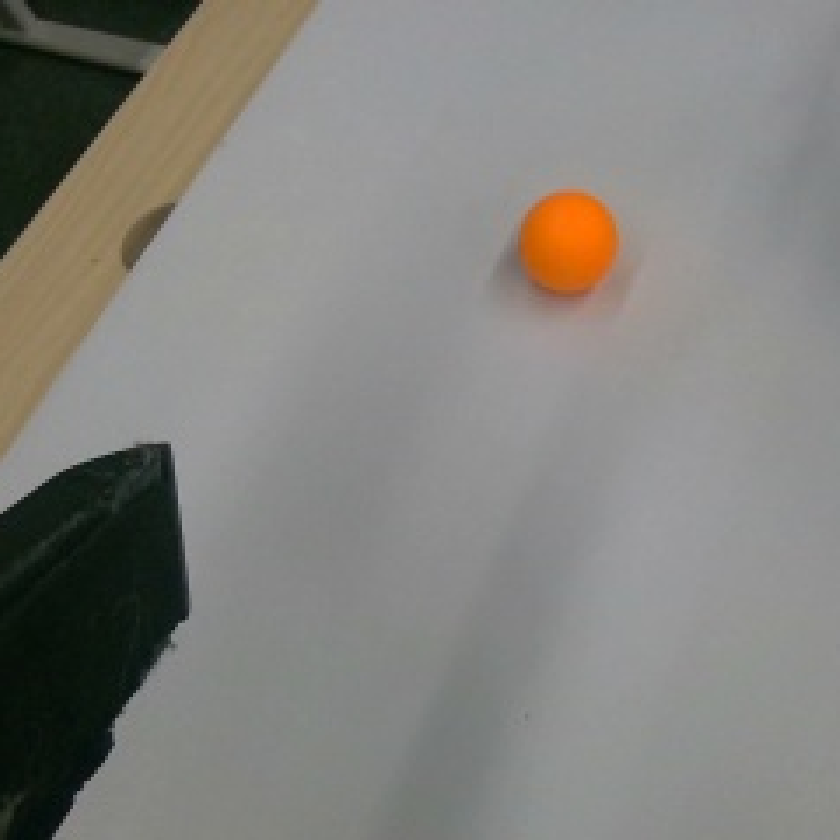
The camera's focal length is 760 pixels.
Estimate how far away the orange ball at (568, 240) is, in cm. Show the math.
Physical size ≈ 3.9 cm
Opposite edges: (568, 190), (568, 292)
Size in pixels = 292 - 190 = 102 px
Depth = focal length * physical size / size in pixels = 760 * 3.9 / 102 = 29.1 cm
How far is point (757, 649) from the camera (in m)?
0.259
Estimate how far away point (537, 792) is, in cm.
24.9
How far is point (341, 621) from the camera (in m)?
0.280
